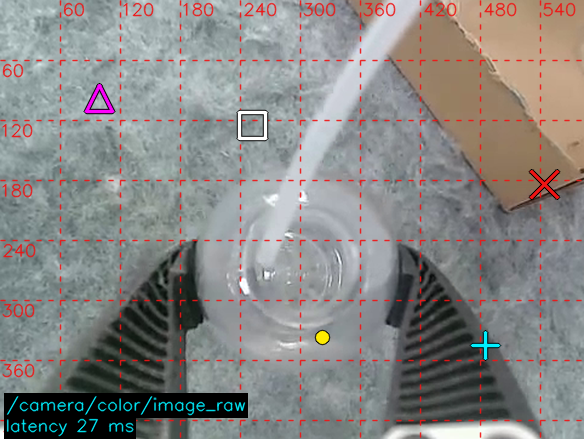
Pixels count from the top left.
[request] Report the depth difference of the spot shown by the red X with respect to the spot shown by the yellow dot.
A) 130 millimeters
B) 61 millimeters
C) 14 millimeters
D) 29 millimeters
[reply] A
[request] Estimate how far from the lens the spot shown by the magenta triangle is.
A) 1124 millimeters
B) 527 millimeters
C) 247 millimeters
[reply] C
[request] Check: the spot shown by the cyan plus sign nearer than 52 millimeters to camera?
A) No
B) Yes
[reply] A
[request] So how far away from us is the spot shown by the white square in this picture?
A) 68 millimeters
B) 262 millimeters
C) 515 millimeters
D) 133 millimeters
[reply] B
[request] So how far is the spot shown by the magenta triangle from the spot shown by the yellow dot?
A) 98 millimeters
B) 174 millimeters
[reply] B
